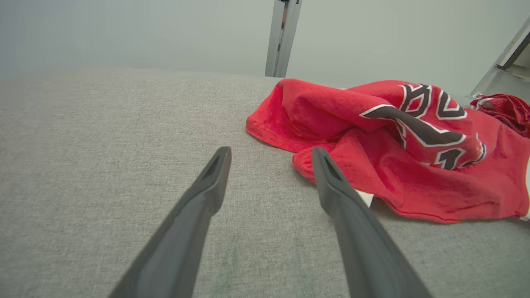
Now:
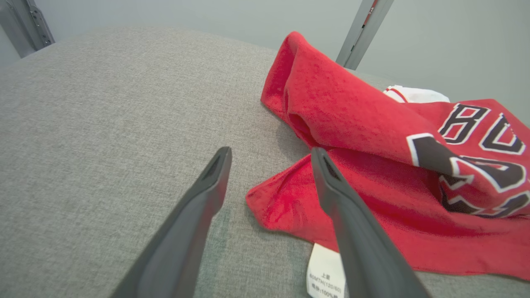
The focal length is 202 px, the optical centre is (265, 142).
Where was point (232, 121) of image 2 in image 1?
[133, 149]
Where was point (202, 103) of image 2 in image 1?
[101, 138]
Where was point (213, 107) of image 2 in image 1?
[114, 140]
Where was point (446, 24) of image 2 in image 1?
[354, 12]
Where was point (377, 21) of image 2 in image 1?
[293, 20]
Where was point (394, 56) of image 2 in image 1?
[318, 49]
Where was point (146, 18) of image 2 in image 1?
[63, 55]
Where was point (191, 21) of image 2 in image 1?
[111, 50]
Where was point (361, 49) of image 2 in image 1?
[286, 48]
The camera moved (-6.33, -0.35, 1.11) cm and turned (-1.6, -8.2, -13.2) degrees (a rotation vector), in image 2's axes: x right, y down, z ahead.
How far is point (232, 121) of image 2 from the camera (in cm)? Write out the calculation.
Match in image 1: (133, 149)
Lens distortion: small
Corrected for the turn = (133, 149) rotated by (1.6, 8.2, 13.2) degrees = (173, 118)
Disparity in x = 173 − 232 = -59 px
Pixels from centre = 173 − 265 = -92 px
Depth = (focal length × move right − pixels from centre × move ahead) / disparity = (202 × (-6.33) − (-92) × 1.11) / (-59) = (-1278.66 − (-102.12)) / (-59) = -1176.54 / (-59) = 19.9 cm
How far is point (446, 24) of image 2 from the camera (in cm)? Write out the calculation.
Match in image 1: (354, 12)
Lens distortion: too large to triangulate
Depth ≈ 53.1 cm
